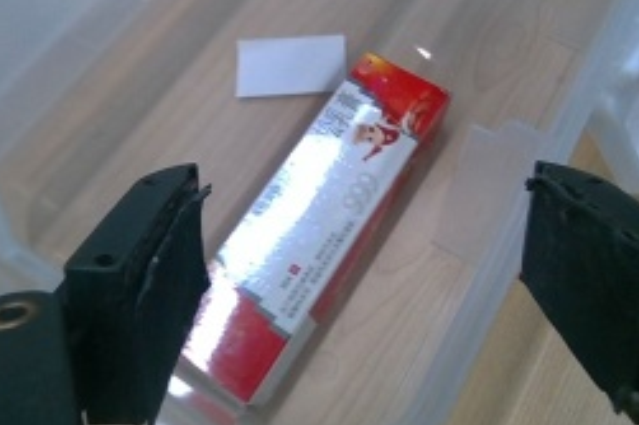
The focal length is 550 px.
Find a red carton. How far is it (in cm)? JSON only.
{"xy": [281, 268], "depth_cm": 19.4}
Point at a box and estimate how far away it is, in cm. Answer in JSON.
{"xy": [14, 6], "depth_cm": 29.9}
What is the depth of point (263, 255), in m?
0.196
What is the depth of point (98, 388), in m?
0.072
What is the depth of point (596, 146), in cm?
23.7
